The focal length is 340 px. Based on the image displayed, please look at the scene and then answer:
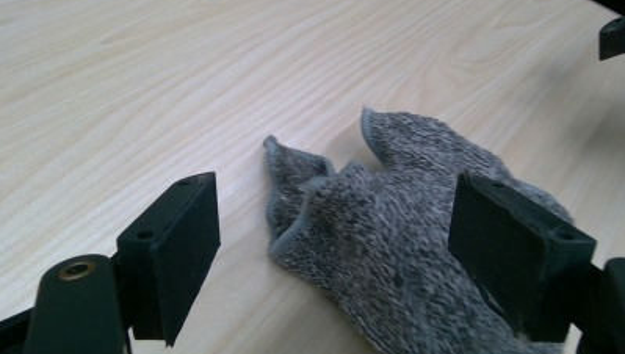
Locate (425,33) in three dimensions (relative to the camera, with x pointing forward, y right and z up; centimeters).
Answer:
(29.4, 9.7, 12.4)

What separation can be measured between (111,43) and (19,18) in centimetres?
6.8

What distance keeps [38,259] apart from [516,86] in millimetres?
334

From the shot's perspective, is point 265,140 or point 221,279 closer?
point 221,279

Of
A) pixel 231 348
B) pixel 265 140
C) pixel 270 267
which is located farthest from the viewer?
pixel 265 140

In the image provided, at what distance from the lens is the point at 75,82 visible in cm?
21.3

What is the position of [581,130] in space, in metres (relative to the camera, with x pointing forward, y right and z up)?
(0.258, 0.203, 0.035)

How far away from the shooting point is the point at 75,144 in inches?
7.46

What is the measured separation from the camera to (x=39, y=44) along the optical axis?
0.737 feet

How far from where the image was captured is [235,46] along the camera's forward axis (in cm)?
25.1

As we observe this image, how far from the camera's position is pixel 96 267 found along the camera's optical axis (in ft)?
0.211

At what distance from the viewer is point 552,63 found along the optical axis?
0.299 m

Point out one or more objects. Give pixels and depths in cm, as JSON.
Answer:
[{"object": "cloth", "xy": [398, 231], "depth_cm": 14.6}]

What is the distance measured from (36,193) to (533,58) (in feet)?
1.234

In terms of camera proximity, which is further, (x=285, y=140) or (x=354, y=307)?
(x=285, y=140)

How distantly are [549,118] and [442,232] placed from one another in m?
0.184

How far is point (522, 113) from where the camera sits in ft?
0.846

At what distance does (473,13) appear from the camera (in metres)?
0.323
